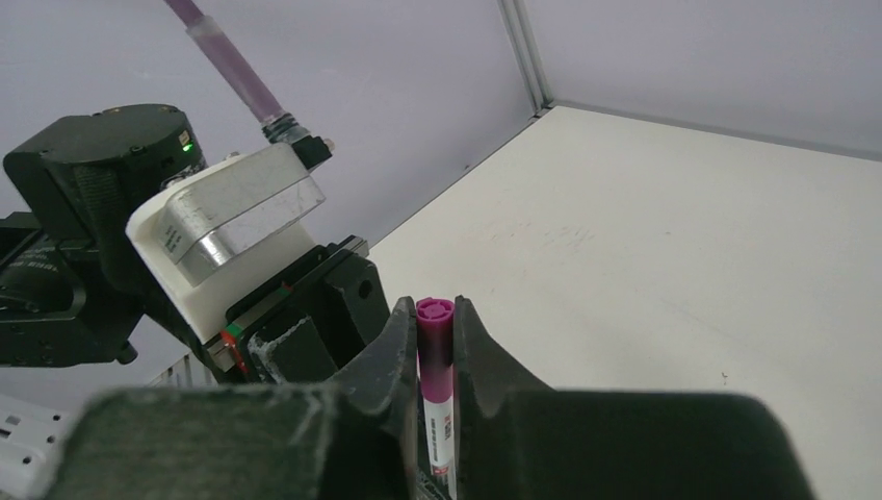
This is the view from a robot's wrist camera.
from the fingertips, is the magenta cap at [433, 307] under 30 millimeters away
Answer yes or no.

yes

